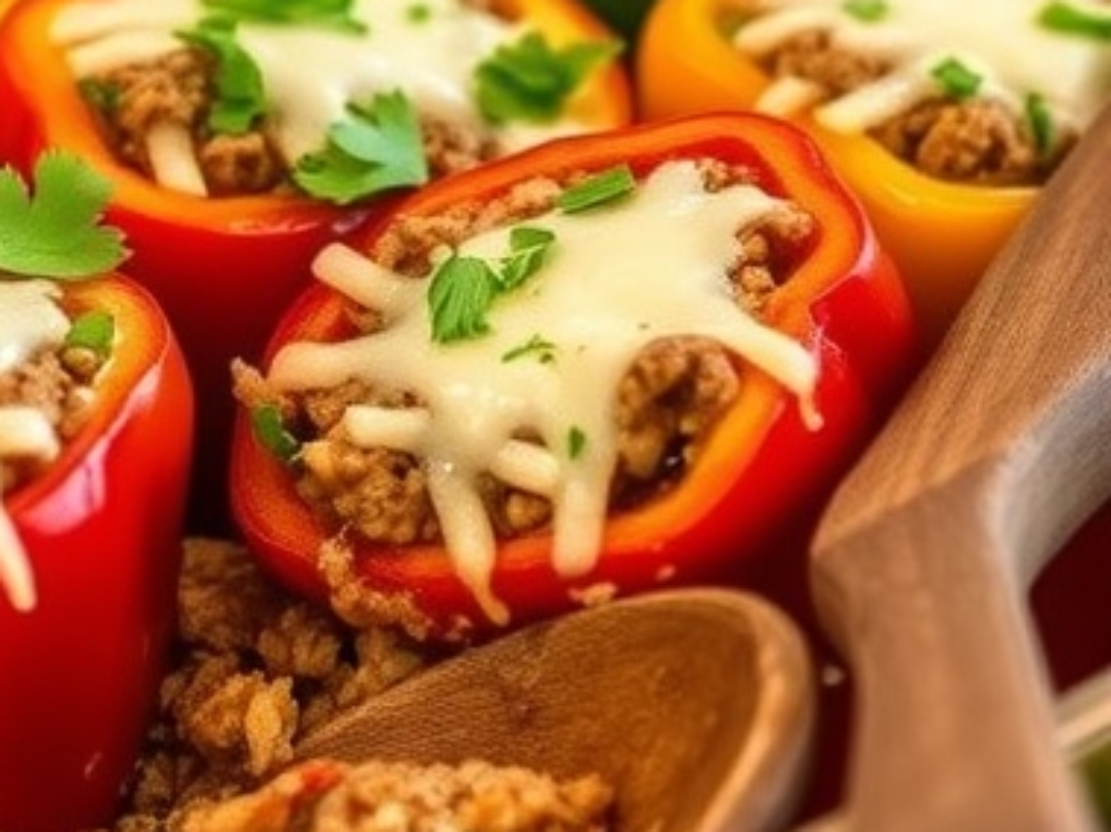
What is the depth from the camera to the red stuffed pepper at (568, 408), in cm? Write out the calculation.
Edge pixels: (230, 468), (910, 310)
Real span parallel to the image plane: about 8.2 cm
Span in pixels = sqrt((910 - 230)^2 + (468 - 310)^2) = 698 px
Focal length: about 7460 px
Depth = focal length * real span / span in pixels = 7460 * 8.2 / 698 = 87.6 cm
